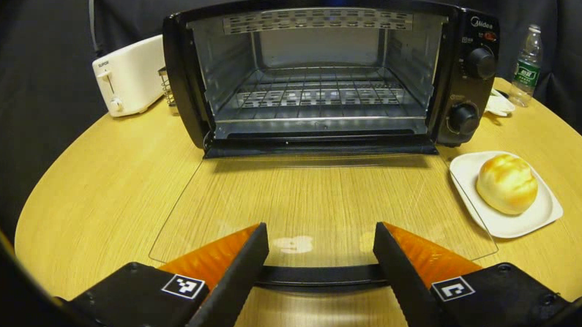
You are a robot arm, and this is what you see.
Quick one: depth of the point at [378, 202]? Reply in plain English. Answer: In this image, the depth of the point at [378, 202] is roughly 20 cm.
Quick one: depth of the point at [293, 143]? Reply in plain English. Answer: In this image, the depth of the point at [293, 143] is roughly 25 cm.
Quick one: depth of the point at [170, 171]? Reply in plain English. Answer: In this image, the depth of the point at [170, 171] is roughly 27 cm.
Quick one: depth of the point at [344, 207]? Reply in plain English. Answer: In this image, the depth of the point at [344, 207] is roughly 21 cm.
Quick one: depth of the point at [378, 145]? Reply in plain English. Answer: In this image, the depth of the point at [378, 145] is roughly 24 cm.
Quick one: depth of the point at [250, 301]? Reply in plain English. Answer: In this image, the depth of the point at [250, 301] is roughly 15 cm.
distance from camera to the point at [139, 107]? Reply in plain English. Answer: Looking through the camera, the point at [139, 107] is about 40 cm away.
